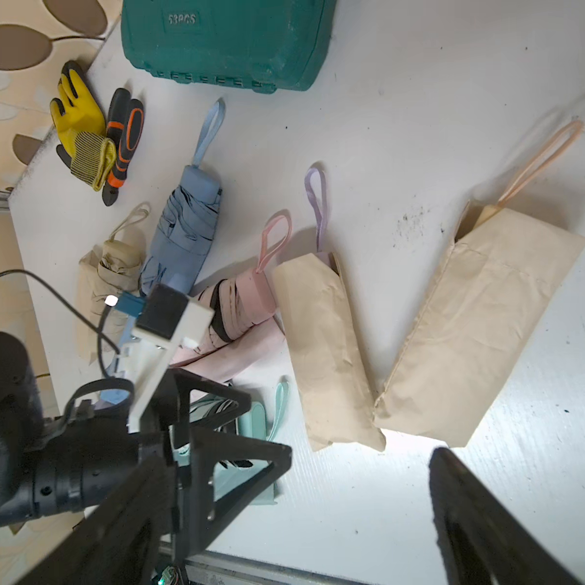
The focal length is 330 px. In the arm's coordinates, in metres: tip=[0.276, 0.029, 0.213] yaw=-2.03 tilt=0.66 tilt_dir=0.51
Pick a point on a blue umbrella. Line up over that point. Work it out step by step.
Blue umbrella: pixel (183, 236)
Where the gripper would land: (417, 341)
Gap right in the image ≈ -0.260 m
Gap up in the image ≈ 0.072 m
Image right, in the arm's axes = (cos(yaw), sin(yaw)) = (cos(-2.03), sin(-2.03)) = (-0.443, -0.896)
Image up, in the arm's axes = (-sin(yaw), cos(yaw)) = (0.896, -0.443)
Move = gap right × image right + gap up × image up = -0.260 × (-0.443, -0.896) + 0.072 × (0.896, -0.443) = (0.180, 0.201) m
Target = tip + move = (0.276, 0.029) + (0.180, 0.201) = (0.456, 0.230) m
Length of the move = √(0.180² + 0.201²) = 0.270 m
Lined up before moving (within 0.02 m)? 0.270 ≥ 0.02, so no
